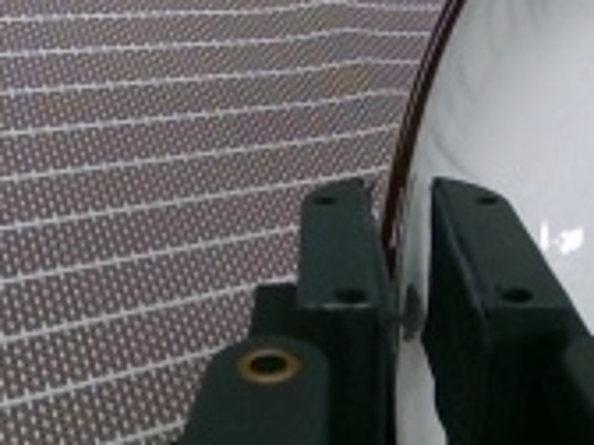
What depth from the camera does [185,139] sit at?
0.644 feet

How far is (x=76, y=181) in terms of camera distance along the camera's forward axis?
0.179 meters

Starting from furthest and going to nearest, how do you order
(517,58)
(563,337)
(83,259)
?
(83,259), (517,58), (563,337)

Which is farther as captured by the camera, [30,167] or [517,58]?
[30,167]

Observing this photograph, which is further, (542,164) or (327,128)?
(327,128)

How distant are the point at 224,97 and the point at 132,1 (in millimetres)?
42

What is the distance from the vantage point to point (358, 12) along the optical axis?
24.9cm

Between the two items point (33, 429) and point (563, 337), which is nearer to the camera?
point (563, 337)

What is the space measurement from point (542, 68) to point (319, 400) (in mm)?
105

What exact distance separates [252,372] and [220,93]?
0.147m

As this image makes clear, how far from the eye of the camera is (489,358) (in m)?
0.075

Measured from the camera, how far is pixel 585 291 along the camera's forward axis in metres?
0.161

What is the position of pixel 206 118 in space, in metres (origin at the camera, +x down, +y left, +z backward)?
(-0.028, 0.023, -0.203)

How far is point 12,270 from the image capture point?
16.2cm

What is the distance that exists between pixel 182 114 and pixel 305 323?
131 mm

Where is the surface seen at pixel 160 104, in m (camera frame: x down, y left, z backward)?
(-0.031, 0.035, -0.201)

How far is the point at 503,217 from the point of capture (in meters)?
0.095

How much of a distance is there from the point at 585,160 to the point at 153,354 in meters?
0.099

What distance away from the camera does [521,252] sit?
87mm

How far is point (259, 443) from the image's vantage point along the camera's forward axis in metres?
0.062

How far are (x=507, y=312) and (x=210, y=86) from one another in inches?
5.87

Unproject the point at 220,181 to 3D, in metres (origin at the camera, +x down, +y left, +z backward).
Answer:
(-0.010, 0.019, -0.192)

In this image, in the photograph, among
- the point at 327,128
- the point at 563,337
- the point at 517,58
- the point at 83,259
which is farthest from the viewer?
the point at 327,128
